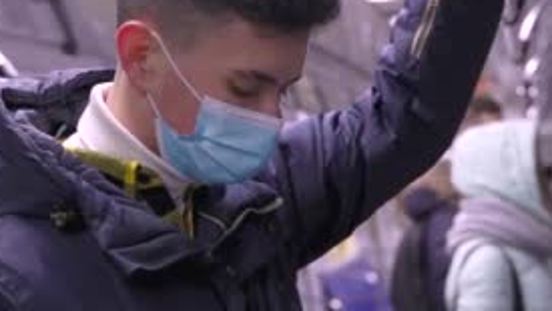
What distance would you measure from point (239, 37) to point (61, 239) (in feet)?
1.08

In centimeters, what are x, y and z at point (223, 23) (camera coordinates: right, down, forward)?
(-6, -16, 127)

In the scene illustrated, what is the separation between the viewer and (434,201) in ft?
11.2

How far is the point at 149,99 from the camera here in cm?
133

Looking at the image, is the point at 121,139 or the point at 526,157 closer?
the point at 121,139

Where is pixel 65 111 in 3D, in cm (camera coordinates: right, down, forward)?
(-29, -6, 144)

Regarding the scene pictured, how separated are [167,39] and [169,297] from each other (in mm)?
320

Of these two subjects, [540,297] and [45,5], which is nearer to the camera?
[540,297]

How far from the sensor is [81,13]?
3.93 m

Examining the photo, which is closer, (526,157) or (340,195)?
(340,195)

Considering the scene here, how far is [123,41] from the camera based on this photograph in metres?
1.29

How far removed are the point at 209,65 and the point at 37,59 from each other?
9.81ft

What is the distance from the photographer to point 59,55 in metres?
4.19

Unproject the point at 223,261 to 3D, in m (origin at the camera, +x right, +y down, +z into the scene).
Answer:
(-0.06, 0.13, 1.28)

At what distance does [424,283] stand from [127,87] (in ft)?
6.78

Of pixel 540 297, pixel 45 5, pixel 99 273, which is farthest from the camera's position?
pixel 45 5

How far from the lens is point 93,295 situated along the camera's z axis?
45.6 inches

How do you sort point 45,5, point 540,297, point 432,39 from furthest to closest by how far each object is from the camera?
1. point 45,5
2. point 540,297
3. point 432,39

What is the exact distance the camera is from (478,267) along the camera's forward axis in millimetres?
2587

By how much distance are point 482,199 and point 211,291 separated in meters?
1.56

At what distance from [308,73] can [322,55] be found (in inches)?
18.5

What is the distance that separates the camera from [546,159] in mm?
2858

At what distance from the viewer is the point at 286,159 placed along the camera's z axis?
1.60 meters
